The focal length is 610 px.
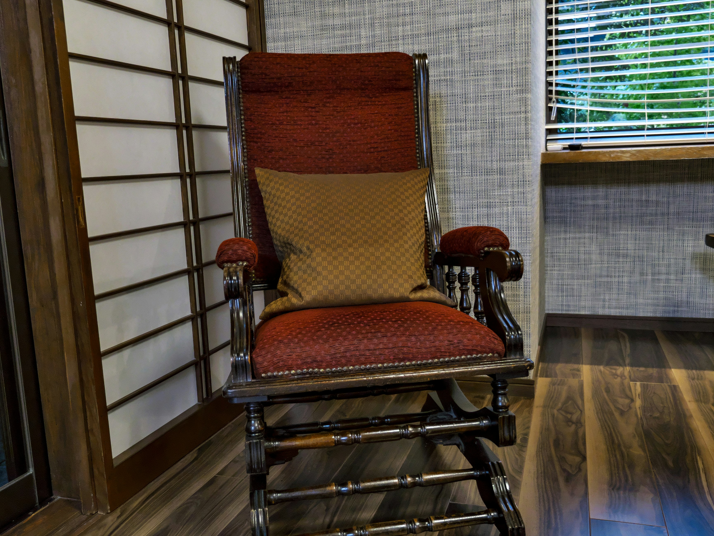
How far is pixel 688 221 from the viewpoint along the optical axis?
2.60m

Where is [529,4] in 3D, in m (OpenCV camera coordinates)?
(0.53, -0.80, 1.86)

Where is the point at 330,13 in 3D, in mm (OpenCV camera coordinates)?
(-89, -857, 2062)

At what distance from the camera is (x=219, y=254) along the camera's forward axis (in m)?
1.17

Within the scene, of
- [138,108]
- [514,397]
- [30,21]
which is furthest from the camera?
[514,397]

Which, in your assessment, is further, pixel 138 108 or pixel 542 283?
pixel 542 283

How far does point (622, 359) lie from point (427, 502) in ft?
4.22

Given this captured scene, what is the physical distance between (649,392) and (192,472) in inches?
56.6

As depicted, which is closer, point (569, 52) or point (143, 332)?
point (143, 332)

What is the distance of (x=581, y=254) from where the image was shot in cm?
274

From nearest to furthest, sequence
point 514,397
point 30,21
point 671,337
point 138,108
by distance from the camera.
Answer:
1. point 30,21
2. point 138,108
3. point 514,397
4. point 671,337

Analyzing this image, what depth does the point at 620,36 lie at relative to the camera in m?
2.56

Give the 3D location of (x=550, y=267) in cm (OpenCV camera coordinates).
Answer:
(89, 0, 279)

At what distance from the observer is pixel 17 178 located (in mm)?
1295

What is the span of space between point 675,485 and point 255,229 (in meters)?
1.17

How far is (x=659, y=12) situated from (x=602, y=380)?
1581 mm

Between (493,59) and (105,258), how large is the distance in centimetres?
130

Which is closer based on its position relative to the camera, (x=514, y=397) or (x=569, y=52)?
(x=514, y=397)

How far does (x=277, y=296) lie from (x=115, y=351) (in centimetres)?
70

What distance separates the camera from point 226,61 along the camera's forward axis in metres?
1.56

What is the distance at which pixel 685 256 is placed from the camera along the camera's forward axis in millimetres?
2620

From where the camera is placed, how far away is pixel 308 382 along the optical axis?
42.9 inches

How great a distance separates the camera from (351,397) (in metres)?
1.37
